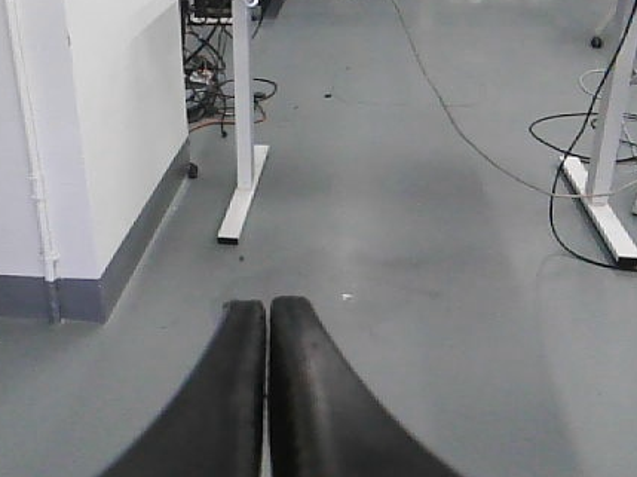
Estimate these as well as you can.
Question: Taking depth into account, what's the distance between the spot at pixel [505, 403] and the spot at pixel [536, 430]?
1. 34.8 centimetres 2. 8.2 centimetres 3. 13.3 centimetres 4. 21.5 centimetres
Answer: 2.

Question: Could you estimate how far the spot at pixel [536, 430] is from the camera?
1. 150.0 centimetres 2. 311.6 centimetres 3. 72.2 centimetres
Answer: 1.

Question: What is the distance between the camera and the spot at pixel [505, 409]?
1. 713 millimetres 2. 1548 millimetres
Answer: 2.

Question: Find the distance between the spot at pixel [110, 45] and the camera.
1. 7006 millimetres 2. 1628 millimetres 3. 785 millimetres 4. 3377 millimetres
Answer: 2.

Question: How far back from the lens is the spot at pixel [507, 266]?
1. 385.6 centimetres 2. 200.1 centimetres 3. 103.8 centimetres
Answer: 2.

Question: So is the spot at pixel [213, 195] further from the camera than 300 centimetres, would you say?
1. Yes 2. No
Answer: 2.

